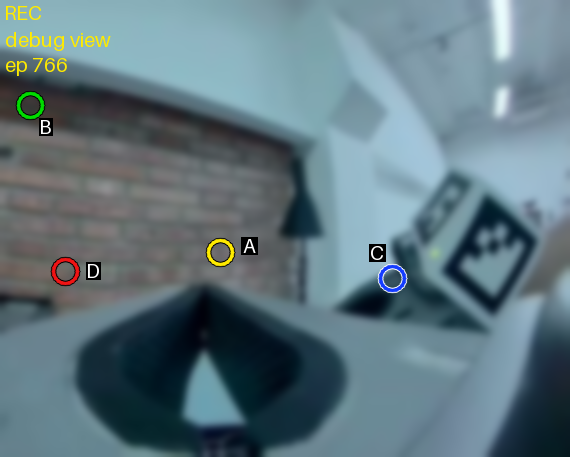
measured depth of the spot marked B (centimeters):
26.4
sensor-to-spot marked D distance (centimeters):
38.5
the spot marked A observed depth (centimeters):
73.5
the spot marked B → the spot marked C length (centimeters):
81.1
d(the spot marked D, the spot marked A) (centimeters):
47.1
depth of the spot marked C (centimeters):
21.0
